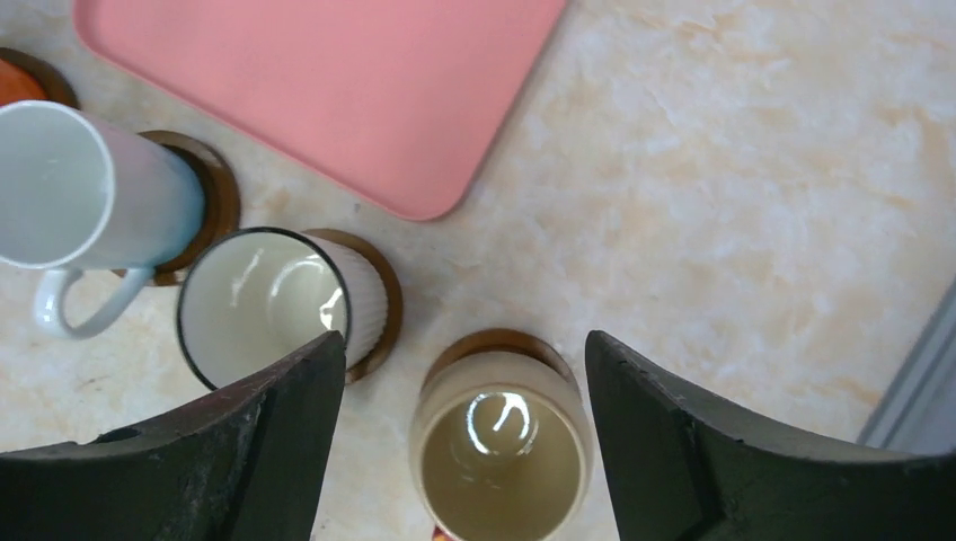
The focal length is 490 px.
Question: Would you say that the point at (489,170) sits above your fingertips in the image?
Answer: yes

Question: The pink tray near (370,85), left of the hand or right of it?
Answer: left

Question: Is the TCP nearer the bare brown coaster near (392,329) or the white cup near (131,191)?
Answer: bare brown coaster

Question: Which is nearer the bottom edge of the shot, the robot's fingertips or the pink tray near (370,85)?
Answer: the robot's fingertips

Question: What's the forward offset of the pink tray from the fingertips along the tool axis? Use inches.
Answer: 9.4

